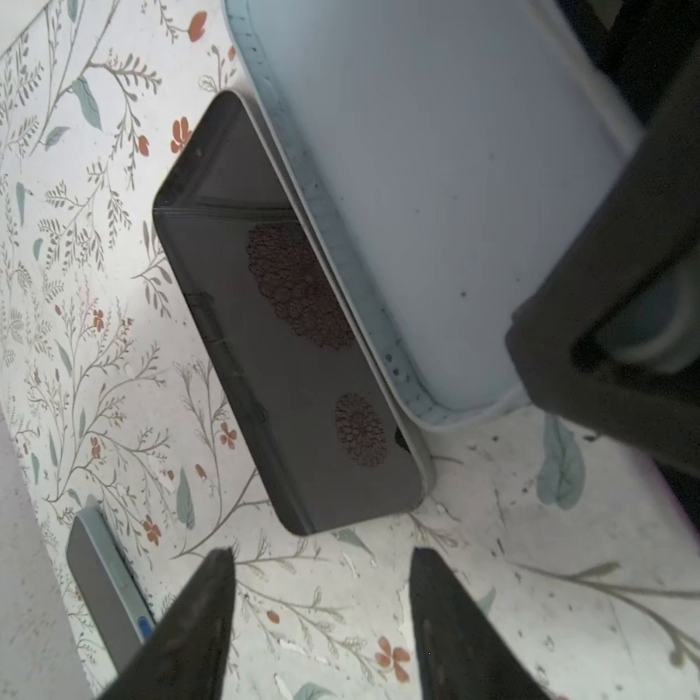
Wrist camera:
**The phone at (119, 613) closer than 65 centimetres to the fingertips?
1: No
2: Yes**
2: Yes

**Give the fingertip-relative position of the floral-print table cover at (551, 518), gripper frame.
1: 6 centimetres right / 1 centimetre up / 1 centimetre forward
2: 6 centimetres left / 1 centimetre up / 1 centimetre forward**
1: 6 centimetres right / 1 centimetre up / 1 centimetre forward

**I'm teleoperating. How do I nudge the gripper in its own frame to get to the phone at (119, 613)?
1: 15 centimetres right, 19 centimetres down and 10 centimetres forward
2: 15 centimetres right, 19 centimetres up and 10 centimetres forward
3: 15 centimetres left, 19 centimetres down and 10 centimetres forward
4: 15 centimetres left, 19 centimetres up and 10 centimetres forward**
3: 15 centimetres left, 19 centimetres down and 10 centimetres forward

